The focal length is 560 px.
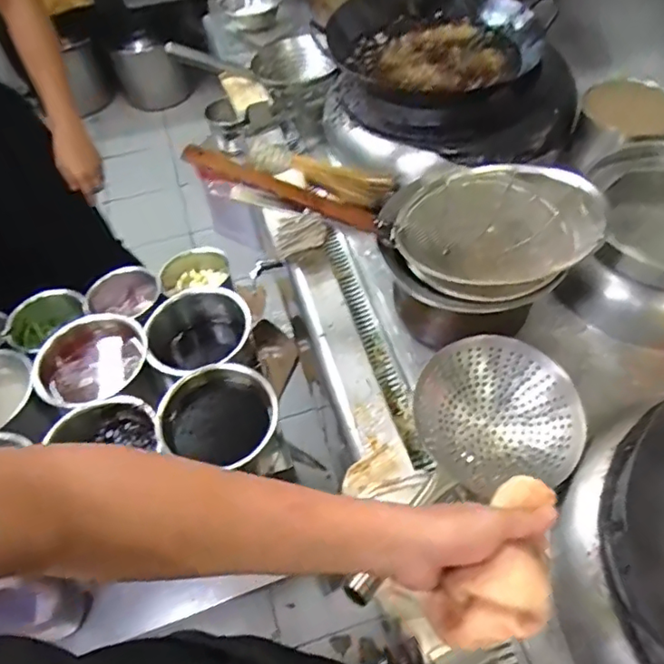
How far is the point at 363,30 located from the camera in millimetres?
1174

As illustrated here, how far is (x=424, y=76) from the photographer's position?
1059mm

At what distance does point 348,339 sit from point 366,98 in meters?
0.527

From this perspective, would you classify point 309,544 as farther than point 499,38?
No

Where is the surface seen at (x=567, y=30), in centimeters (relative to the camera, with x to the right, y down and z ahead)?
(64.4, -82.5, 152.8)

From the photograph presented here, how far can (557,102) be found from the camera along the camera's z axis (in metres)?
1.058

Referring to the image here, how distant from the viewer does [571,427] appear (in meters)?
0.764

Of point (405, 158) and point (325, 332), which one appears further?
point (405, 158)

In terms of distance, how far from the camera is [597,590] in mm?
640

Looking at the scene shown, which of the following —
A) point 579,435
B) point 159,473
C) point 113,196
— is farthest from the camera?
point 113,196

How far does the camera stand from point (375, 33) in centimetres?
113.5

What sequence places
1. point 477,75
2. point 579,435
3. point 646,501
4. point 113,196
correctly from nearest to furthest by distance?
point 646,501 → point 579,435 → point 477,75 → point 113,196

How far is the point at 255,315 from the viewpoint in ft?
5.974

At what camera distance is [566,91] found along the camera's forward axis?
1054 mm

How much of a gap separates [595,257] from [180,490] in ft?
2.648

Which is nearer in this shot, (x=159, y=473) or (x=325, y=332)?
(x=159, y=473)

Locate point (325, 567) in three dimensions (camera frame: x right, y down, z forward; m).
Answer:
(-0.005, 0.171, 0.406)

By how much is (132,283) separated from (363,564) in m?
0.699

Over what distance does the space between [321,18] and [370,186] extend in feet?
1.944

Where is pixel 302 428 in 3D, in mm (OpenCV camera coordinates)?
(-88, 288, 1666)

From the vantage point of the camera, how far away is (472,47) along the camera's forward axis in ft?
3.665

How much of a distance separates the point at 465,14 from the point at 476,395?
0.870m

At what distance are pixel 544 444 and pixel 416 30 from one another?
0.868 m
